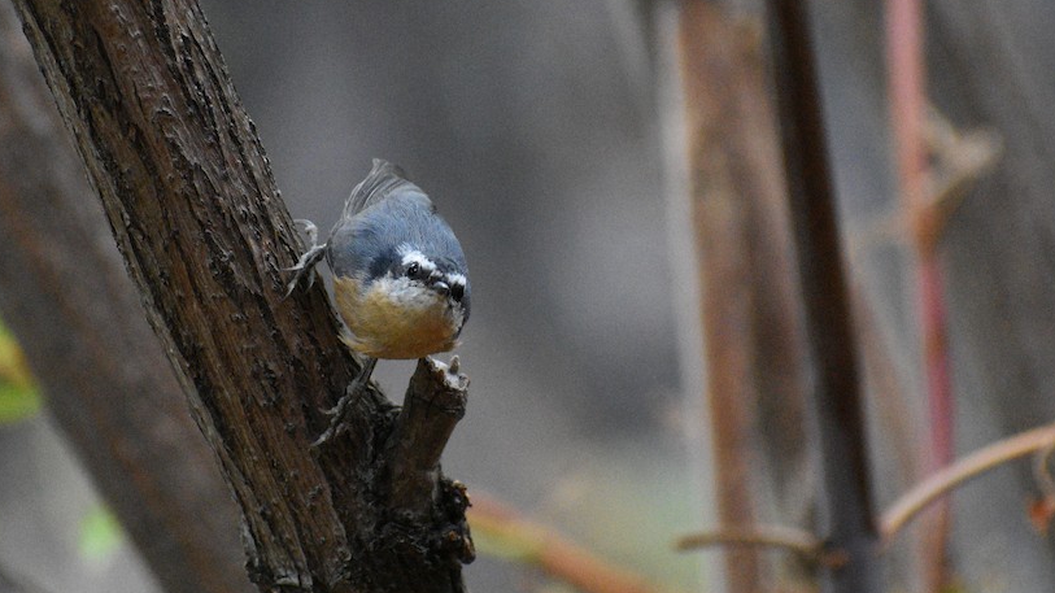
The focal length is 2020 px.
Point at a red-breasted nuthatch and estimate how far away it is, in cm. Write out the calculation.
Pixel: (389, 275)
Edge pixels: (336, 431), (389, 164)
Size in the image = sqrt((389 - 336)**2 + (431 - 164)**2) = 272 px
Real size ~ 7.5 cm
Depth = focal length * real size / size in the image = 2020 * 7.5 / 272 = 55.7 cm
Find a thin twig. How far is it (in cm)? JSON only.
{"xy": [559, 556], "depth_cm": 87.6}
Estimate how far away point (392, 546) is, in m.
0.536
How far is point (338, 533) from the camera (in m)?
0.540
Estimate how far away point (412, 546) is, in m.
0.536
